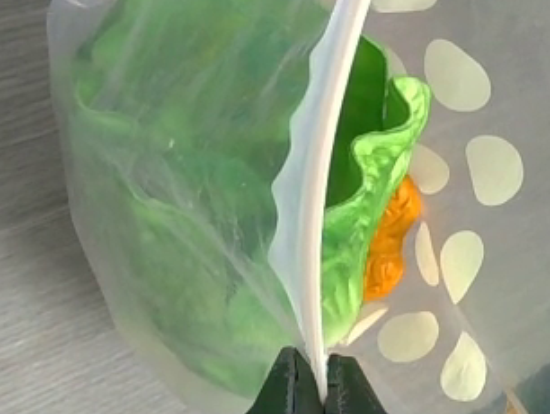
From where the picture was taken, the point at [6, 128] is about 333 millimeters away.
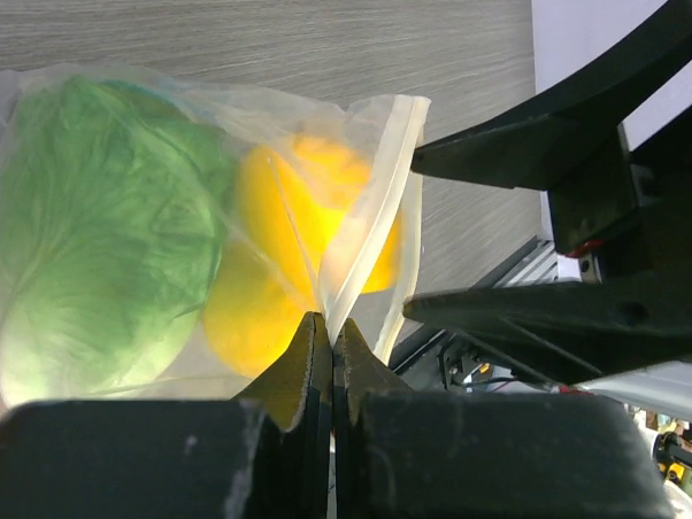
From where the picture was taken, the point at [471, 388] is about 672 millimeters away.
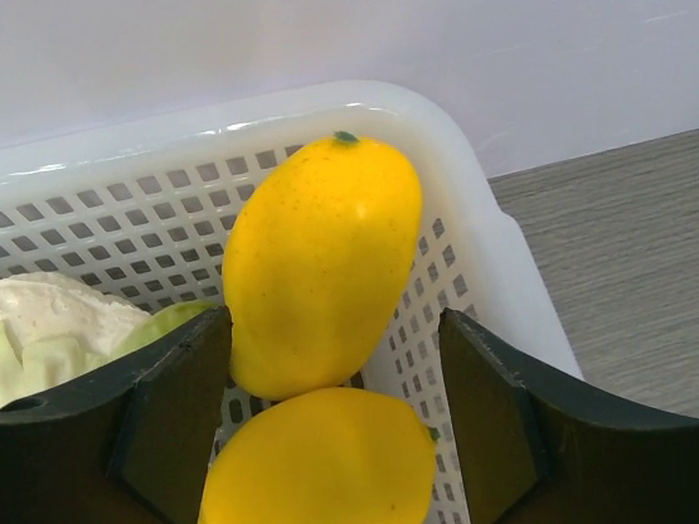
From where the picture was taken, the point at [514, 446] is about 88 millimeters away.
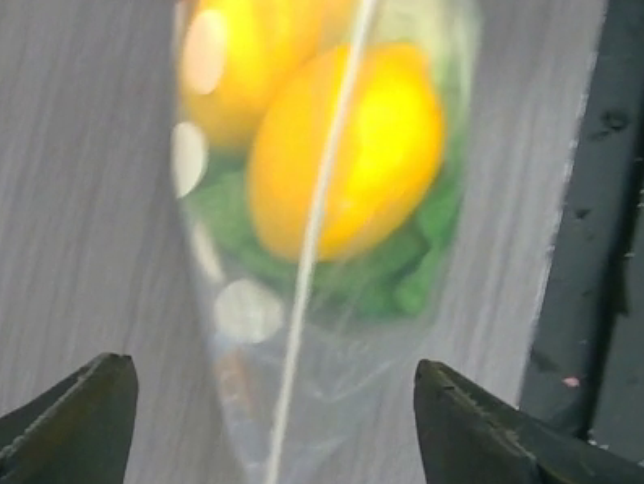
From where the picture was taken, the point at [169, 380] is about 365 millimeters away.
